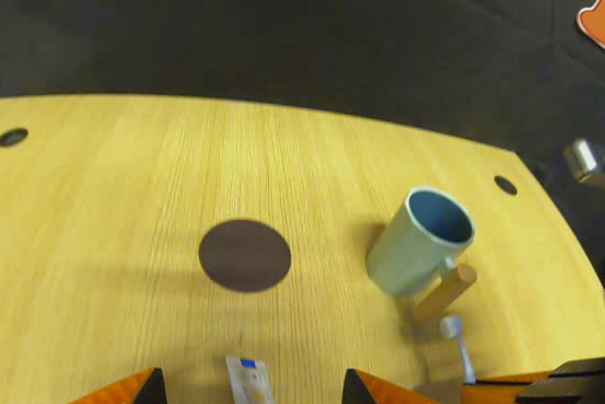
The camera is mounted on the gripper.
**With pixel x increasing to the right, is the cup's x-coordinate minus the image centre's x positive or negative?**
positive

**Measuring sideways from the cup, which edge of the frame, right or left, could a ruler reach in the shortest distance?**
right

